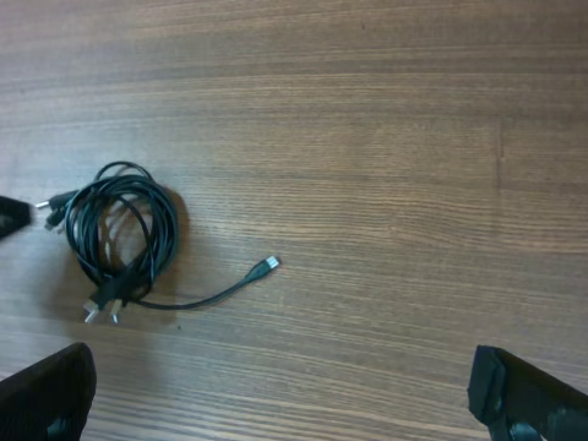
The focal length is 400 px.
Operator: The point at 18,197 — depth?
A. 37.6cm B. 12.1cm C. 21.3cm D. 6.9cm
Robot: A. 37.6cm
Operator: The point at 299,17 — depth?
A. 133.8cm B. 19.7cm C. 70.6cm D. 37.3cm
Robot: D. 37.3cm
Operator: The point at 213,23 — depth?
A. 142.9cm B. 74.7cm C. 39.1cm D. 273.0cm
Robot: C. 39.1cm
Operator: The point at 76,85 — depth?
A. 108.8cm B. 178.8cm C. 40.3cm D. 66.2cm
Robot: C. 40.3cm
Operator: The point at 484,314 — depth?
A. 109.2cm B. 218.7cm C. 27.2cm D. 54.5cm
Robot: C. 27.2cm
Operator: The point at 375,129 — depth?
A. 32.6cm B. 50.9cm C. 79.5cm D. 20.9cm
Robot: A. 32.6cm
